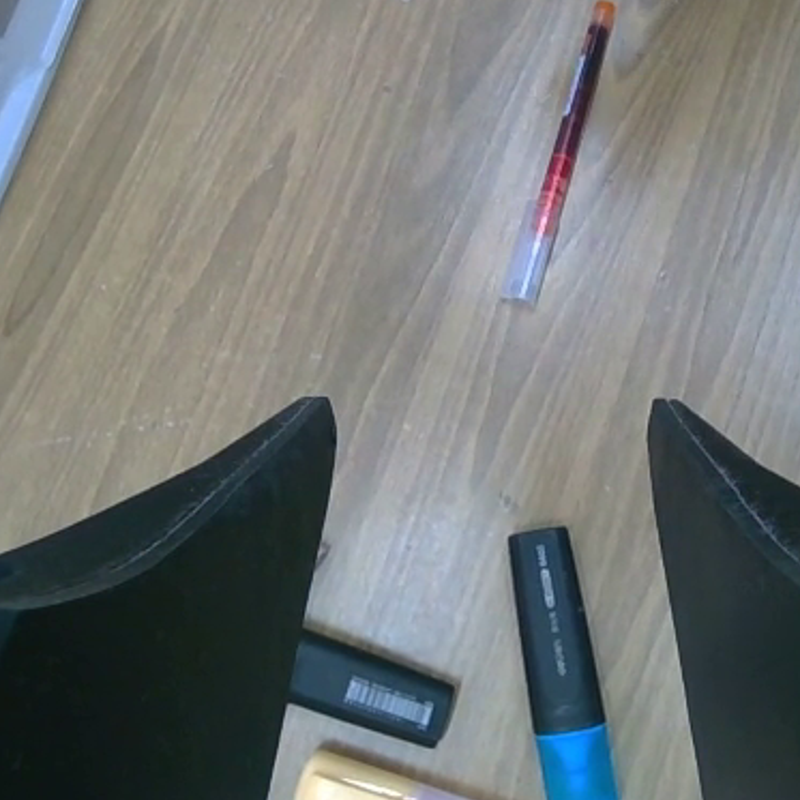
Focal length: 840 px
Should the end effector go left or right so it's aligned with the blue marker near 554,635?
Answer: right
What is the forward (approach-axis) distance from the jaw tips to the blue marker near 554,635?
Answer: approximately 1.1 in
